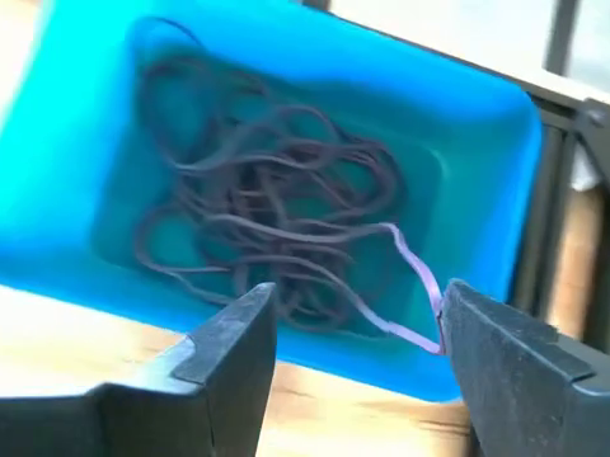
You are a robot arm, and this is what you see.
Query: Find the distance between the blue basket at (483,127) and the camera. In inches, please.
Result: 7.3 in
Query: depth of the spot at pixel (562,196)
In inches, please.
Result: 8.4 in
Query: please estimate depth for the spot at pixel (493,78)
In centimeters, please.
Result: 16.0 cm
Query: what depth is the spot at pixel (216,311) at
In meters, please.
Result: 0.184 m
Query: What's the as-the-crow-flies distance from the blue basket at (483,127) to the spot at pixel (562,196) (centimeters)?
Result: 6.8 cm
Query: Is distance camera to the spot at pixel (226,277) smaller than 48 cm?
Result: yes
